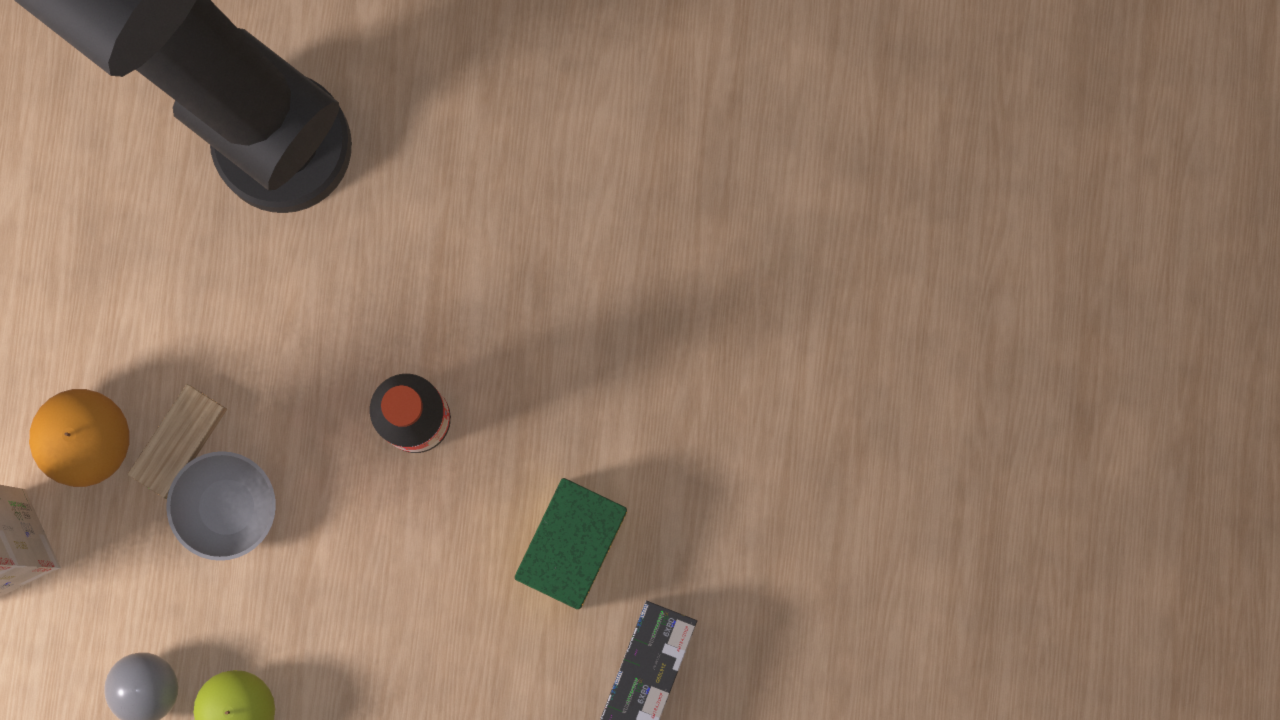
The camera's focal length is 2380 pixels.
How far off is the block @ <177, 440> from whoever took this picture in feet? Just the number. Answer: 6.2
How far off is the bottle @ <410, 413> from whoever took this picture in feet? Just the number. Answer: 5.8
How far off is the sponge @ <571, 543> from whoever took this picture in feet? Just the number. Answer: 6.1
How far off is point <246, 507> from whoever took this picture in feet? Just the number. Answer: 6.2
